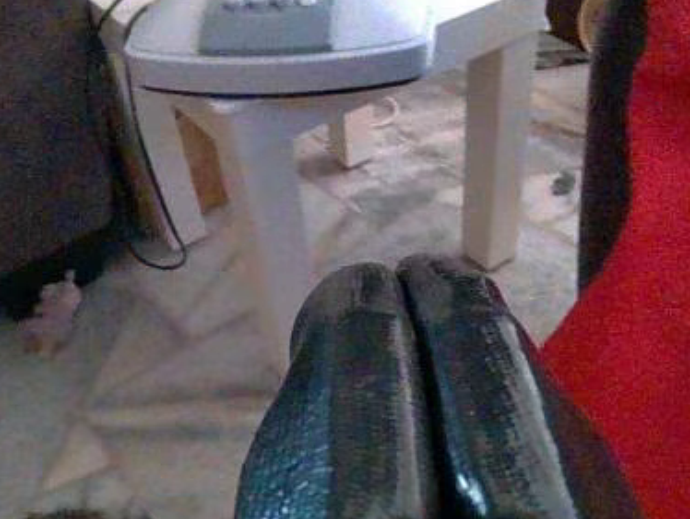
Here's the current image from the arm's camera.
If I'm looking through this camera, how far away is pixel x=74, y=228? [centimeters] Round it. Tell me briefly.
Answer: Pixel x=74, y=228 lies at roughly 86 cm from the camera.
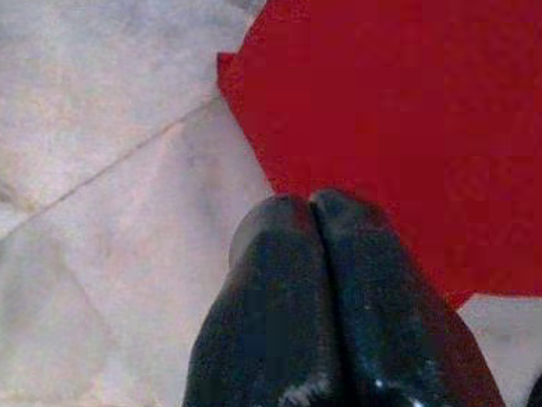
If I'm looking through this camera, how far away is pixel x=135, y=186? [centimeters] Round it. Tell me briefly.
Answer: Pixel x=135, y=186 lies at roughly 65 cm from the camera.
